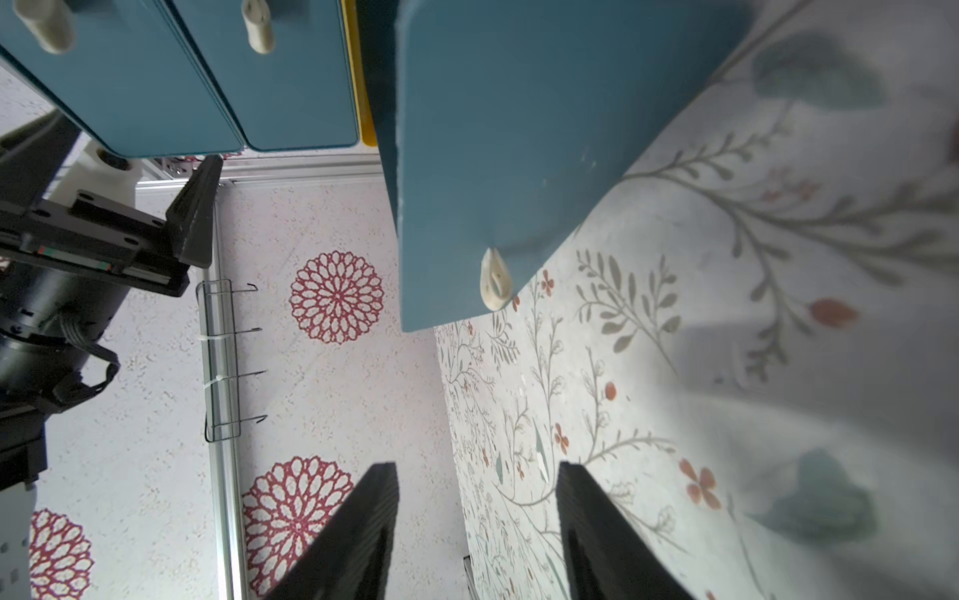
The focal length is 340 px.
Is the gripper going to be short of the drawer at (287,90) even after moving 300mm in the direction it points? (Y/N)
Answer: N
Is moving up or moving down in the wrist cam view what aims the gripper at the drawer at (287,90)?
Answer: It's up.
